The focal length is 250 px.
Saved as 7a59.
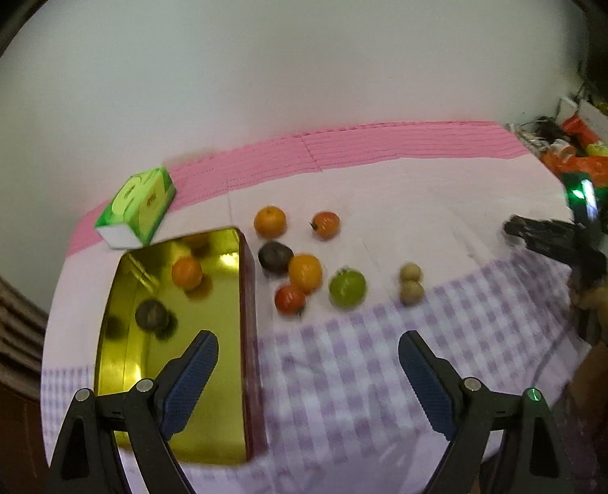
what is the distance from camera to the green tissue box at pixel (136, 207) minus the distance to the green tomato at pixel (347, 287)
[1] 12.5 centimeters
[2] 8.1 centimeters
[2]
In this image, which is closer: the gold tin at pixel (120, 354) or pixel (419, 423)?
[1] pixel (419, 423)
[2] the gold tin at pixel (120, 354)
[1]
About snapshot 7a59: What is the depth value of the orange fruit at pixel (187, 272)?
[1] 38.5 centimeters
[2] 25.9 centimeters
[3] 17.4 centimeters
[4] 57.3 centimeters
[2]
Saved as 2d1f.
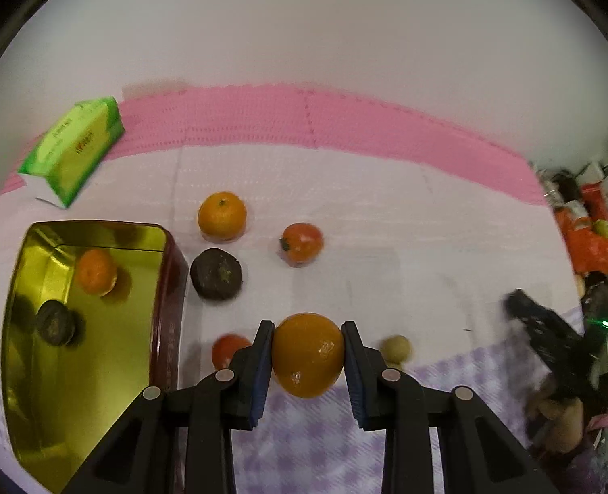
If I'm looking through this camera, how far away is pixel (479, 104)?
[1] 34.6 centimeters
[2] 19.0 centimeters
[1]
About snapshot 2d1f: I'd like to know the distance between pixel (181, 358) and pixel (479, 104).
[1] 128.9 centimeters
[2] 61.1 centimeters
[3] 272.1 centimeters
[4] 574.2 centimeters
[2]
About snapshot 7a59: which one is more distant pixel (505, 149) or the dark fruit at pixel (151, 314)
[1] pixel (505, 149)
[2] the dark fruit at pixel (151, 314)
[1]
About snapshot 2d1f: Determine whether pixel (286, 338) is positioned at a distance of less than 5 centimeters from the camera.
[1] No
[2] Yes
[1]
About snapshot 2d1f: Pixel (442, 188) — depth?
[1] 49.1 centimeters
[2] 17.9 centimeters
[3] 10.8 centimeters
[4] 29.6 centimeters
[4]
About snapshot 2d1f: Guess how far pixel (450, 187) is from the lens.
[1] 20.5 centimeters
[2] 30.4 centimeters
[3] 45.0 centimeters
[2]
